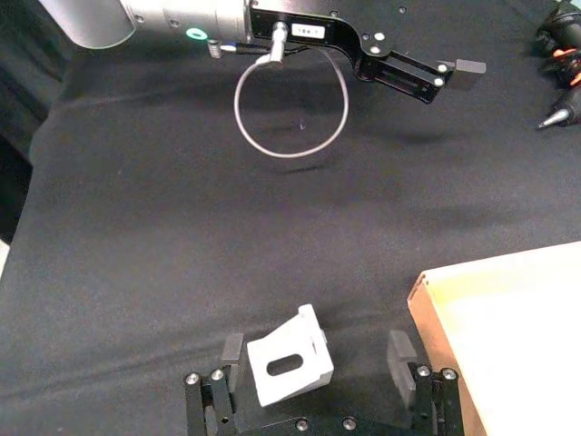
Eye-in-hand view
Input: What's the length of the vector from point x=36, y=355 to point x=485, y=30 (cm)?
Output: 52.3 cm
Input: How far does the camera sit from point x=492, y=382 (cm)?
Output: 20.3 cm
Input: Tell which is farther away: point x=90, y=262 or point x=485, y=30.
Output: point x=485, y=30
Input: Find the distance between point x=152, y=187 and point x=172, y=74. [cm]
Output: 15.3 cm
Input: Compute the depth of point x=393, y=102 in camera coordinates. [cm]
Output: 34.3 cm
